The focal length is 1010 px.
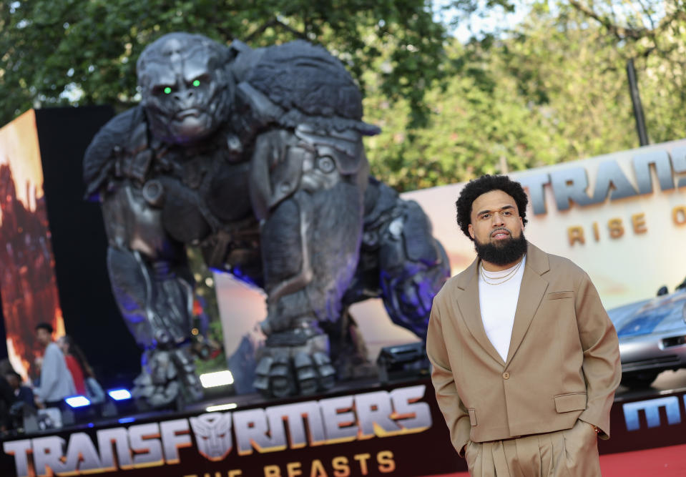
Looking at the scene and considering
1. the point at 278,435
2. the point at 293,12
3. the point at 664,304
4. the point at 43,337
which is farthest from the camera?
the point at 293,12

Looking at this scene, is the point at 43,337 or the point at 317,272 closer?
the point at 317,272

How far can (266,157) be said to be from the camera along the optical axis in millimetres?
5668

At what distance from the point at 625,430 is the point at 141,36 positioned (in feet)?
31.1

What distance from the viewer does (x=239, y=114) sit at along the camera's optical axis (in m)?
5.67

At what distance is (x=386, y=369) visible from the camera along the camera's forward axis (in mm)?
5918

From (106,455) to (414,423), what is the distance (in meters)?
1.74

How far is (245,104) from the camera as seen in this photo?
5637 mm

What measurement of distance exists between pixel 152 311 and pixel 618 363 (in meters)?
3.68

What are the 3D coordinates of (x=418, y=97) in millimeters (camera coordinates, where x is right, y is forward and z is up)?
(930, 12547, 1745)

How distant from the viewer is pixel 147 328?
6.17 metres

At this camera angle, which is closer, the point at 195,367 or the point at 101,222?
the point at 195,367

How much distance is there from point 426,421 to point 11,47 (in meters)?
10.7

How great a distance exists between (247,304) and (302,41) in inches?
189

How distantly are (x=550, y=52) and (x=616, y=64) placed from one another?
1.64m

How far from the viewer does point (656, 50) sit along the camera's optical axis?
43.9ft

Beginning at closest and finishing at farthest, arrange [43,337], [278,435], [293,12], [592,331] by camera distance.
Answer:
1. [592,331]
2. [278,435]
3. [43,337]
4. [293,12]

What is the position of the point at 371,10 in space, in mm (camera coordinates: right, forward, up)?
(353, 12500, 2815)

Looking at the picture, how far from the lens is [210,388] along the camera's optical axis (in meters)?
6.39

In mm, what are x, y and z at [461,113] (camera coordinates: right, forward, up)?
(2534, 21625, 2672)

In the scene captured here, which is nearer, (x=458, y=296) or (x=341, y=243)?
(x=458, y=296)

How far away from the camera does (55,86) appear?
1245cm

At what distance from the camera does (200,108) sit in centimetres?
550
